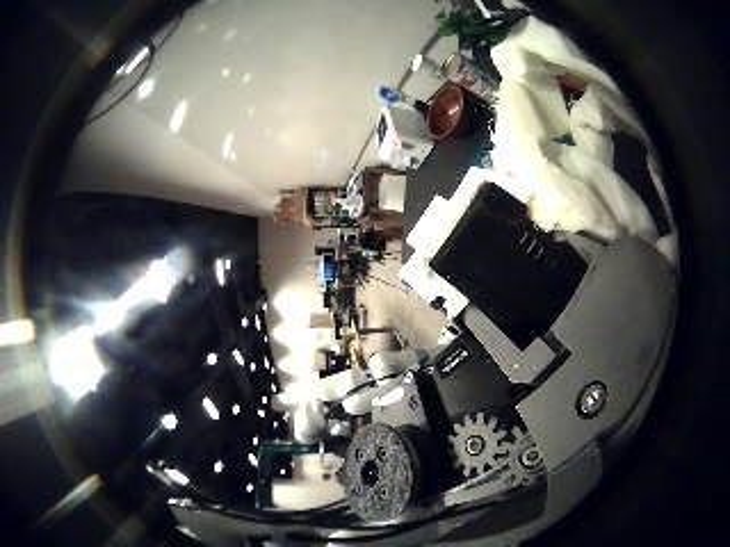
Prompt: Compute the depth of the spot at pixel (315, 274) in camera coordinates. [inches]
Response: 212.5 inches

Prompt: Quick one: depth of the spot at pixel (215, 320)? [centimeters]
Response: 302.7 centimeters

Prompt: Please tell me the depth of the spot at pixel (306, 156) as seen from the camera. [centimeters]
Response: 130.9 centimeters

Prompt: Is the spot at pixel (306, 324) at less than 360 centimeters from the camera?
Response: no

